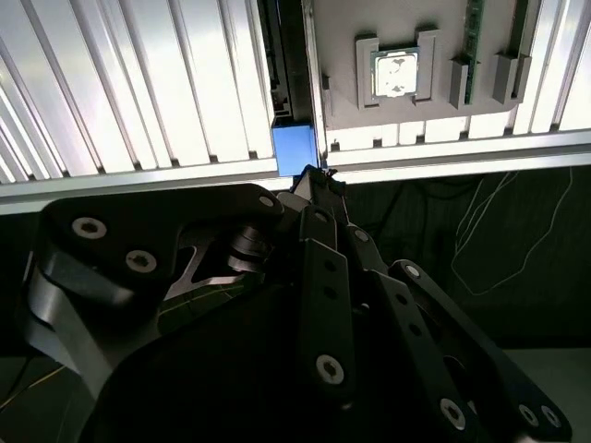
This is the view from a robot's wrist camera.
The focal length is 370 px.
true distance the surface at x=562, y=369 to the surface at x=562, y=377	3.7 cm
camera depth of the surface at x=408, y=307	9.2 cm
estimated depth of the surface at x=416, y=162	35.0 cm
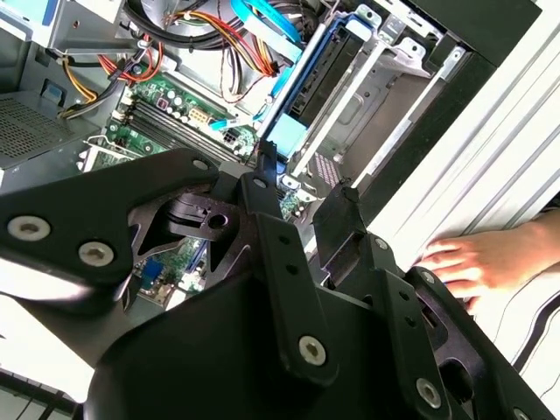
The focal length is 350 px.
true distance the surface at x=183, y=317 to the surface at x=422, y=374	5.0 cm
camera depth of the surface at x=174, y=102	38.0 cm
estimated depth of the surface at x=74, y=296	6.1 cm
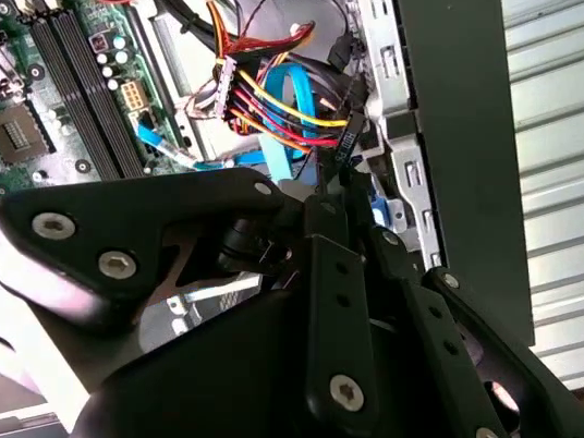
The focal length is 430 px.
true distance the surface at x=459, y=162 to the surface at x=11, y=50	32.3 cm
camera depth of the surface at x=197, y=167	29.1 cm
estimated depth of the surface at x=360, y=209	14.3 cm
